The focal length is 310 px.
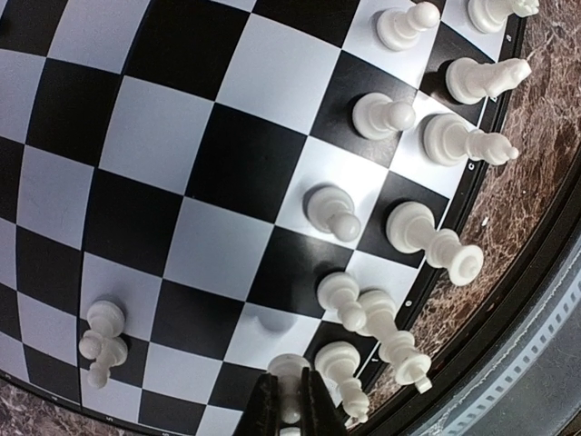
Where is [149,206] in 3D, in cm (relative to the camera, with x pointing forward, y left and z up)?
(9.7, 4.4, 0.4)

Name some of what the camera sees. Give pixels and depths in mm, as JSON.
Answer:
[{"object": "white pawn", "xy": [290, 381], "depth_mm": 88}]

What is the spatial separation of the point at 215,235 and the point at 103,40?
0.08 m

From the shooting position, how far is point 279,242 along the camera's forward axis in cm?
10.7

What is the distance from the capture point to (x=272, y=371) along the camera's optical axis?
3.69 inches

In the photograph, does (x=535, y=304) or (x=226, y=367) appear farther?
(x=535, y=304)

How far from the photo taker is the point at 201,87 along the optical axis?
88 millimetres

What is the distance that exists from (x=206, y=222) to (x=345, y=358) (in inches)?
3.04

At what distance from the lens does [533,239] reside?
0.488 ft

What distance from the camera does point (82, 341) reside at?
0.278ft

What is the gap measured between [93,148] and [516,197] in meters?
0.20

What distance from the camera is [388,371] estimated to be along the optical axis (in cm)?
15.9

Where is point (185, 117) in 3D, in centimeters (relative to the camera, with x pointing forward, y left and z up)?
(9.1, 3.0, 3.2)

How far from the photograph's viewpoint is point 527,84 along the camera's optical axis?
4.70 inches

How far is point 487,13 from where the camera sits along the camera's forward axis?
8.3 centimetres

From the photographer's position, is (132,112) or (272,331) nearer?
(132,112)

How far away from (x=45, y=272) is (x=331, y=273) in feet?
0.37

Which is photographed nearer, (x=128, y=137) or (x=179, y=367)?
(x=128, y=137)
